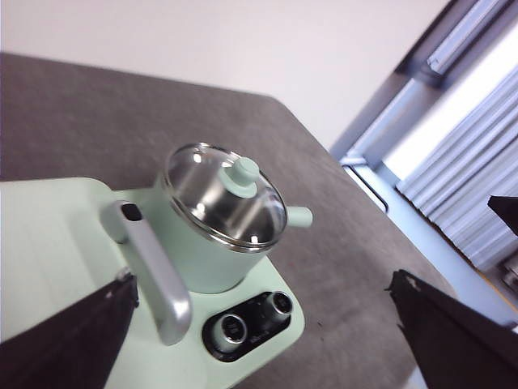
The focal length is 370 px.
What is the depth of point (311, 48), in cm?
112.1
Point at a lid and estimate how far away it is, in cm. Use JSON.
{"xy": [216, 186], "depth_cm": 39.6}
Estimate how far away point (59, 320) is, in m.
0.09
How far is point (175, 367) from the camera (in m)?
0.30
